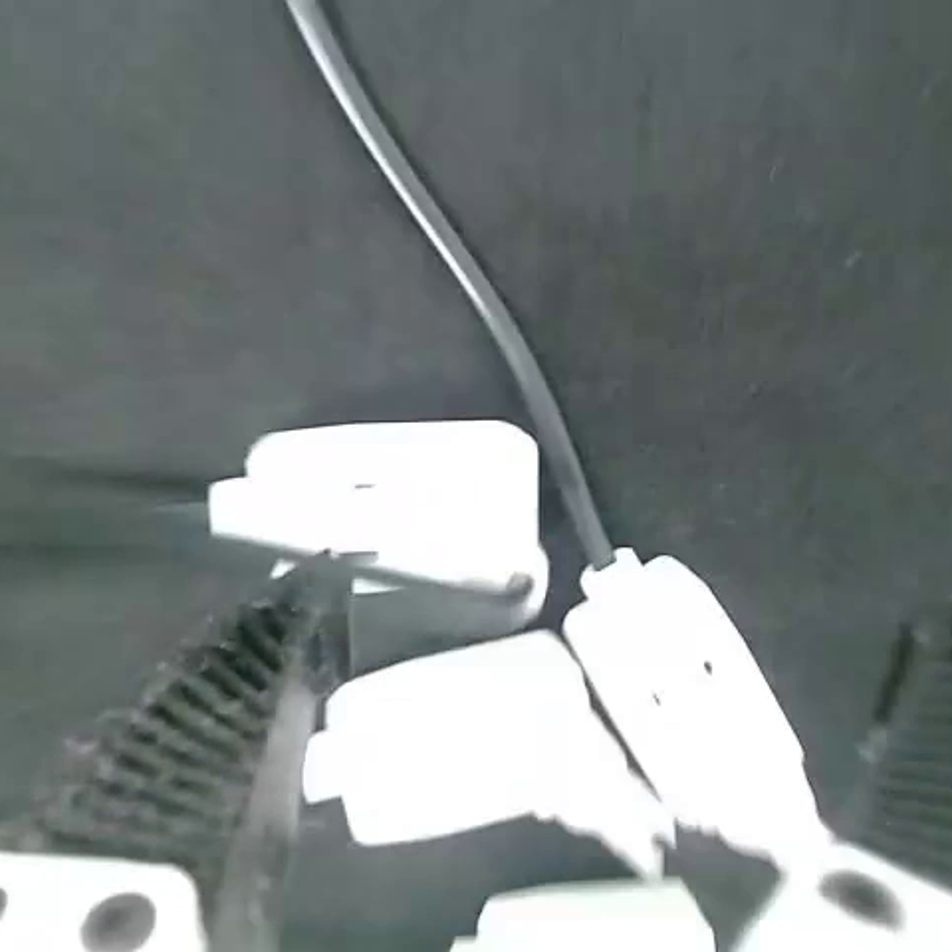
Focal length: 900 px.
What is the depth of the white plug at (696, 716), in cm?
19.2
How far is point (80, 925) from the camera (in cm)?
7.2
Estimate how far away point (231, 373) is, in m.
0.164
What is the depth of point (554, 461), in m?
0.176
